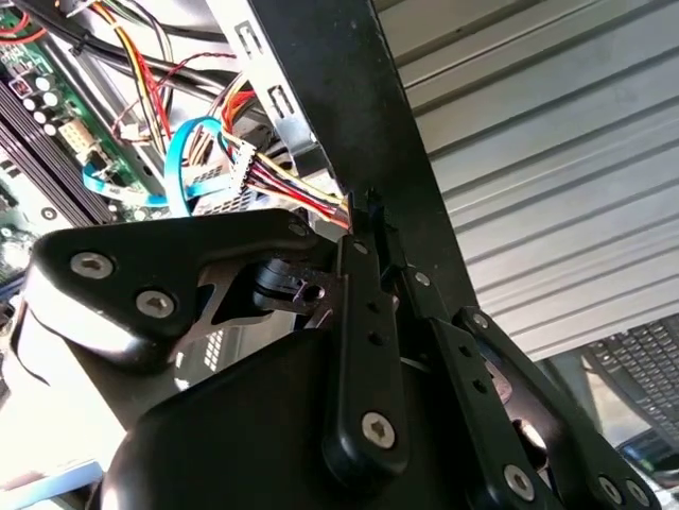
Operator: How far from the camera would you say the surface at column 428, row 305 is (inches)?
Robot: The depth is 4.6 inches.
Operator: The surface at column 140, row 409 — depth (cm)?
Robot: About 7.0 centimetres.
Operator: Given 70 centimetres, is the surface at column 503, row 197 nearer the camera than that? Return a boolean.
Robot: true
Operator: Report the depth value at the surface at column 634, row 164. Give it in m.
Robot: It's 0.366 metres away.
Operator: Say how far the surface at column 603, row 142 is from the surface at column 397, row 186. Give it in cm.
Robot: About 28.3 centimetres.
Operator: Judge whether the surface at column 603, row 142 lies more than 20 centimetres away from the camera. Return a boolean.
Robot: true
